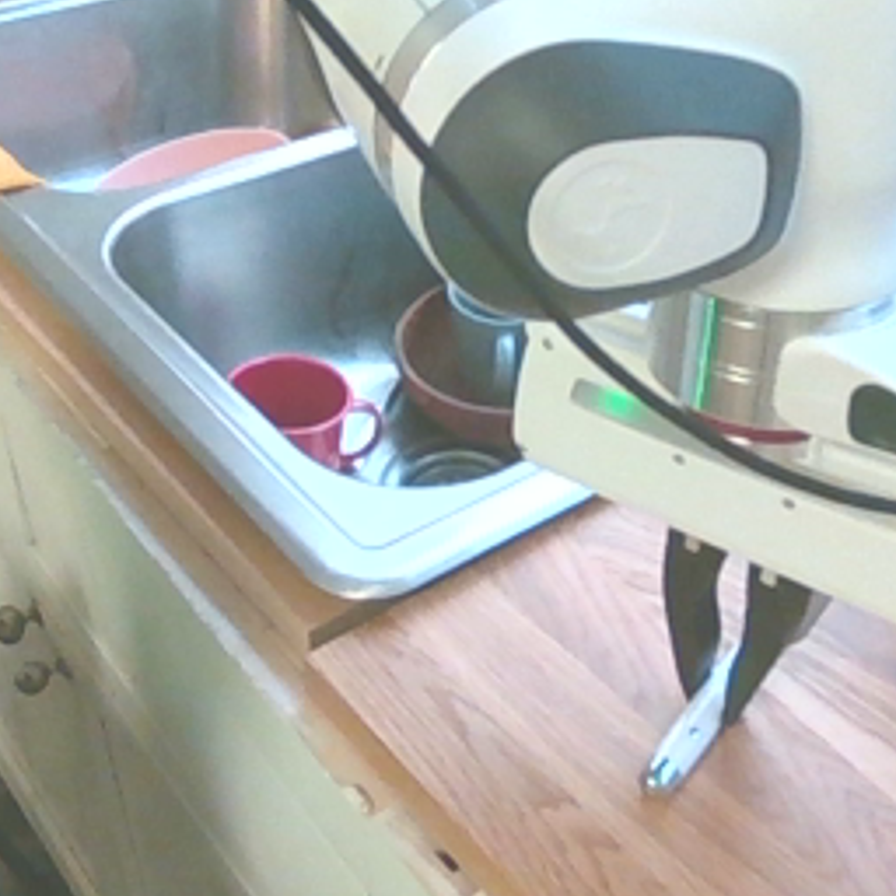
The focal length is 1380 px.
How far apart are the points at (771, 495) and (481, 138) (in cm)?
19.9
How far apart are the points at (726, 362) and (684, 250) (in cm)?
7.4
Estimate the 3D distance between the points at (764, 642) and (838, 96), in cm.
23.6
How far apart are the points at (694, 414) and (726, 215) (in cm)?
11.9
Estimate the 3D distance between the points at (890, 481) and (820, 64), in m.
0.14
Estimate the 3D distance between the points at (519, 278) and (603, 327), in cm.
13.9
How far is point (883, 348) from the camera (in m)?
0.44
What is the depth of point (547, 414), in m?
0.55
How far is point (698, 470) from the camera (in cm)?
51.1
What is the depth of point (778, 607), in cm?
52.6
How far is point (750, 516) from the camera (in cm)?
50.4
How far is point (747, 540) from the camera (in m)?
0.51
